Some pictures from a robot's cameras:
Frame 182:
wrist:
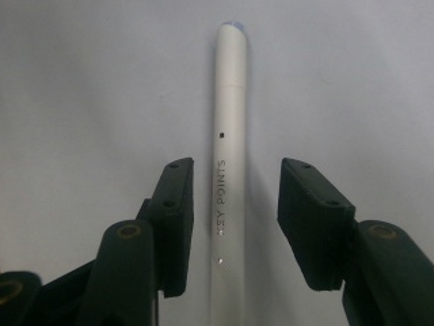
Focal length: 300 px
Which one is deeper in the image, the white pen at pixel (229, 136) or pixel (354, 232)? the white pen at pixel (229, 136)
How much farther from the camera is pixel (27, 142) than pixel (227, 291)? 21 millimeters
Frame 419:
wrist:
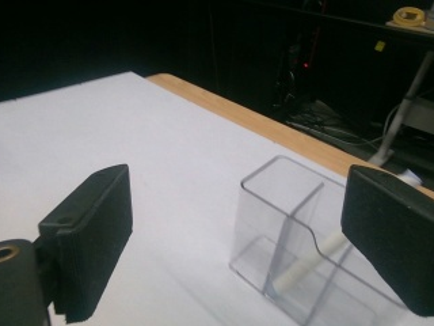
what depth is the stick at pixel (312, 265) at 202 millimeters
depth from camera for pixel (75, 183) 357 millimeters
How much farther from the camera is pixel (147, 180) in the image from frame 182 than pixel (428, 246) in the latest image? 62 millimeters
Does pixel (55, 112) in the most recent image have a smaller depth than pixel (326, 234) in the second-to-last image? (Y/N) N
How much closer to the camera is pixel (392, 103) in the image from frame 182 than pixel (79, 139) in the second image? 312 millimeters
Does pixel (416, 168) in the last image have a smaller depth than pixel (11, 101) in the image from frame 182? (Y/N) N
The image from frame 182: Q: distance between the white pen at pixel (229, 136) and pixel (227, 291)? 60 millimeters
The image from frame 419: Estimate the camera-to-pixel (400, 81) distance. 1664 millimeters
